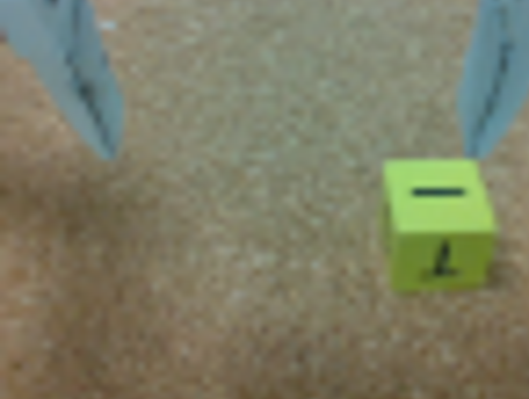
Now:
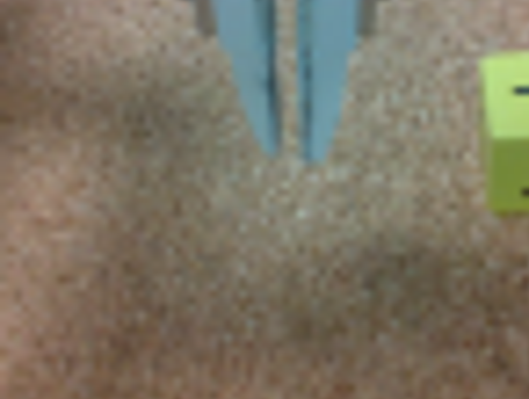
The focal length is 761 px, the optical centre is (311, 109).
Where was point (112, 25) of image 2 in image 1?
[37, 119]
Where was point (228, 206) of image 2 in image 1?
[167, 292]
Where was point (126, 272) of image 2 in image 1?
[76, 356]
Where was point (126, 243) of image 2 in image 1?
[73, 329]
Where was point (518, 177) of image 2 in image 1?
[416, 263]
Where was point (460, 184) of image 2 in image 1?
[366, 268]
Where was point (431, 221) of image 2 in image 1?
[345, 300]
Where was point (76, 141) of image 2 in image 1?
[12, 233]
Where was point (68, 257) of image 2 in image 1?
[17, 345]
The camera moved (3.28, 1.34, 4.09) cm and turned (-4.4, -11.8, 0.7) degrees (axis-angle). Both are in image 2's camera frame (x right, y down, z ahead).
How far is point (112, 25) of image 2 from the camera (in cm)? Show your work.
Same point in image 1: (37, 119)
Lens distortion: small
With the camera's turn undone = (37, 119) rotated by (4.4, 11.8, -0.7) degrees = (204, 64)
Disparity in x = 204 − 112 = 92 px
Pixels from centre = 204 − 311 = -107 px
Depth = (focal length × move right − pixels from centre × move ahead) / disparity = (761 × 3.28 − (-107) × 4.09) / 92 = (2496.08 − (-437.63)) / 92 = 2933.71 / 92 = 31.9 cm
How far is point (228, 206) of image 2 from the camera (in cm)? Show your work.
Same point in image 1: (167, 292)
Lens distortion: small
With the camera's turn undone = (167, 292) rotated by (4.4, 11.8, -0.7) degrees = (328, 229)
Disparity in x = 328 − 228 = 100 px
Pixels from centre = 328 − 311 = 17 px
Depth = (focal length × move right − pixels from centre × move ahead) / disparity = (761 × 3.28 − 17 × 4.09) / 100 = (2496.08 − 69.53) / 100 = 2426.55 / 100 = 24.3 cm
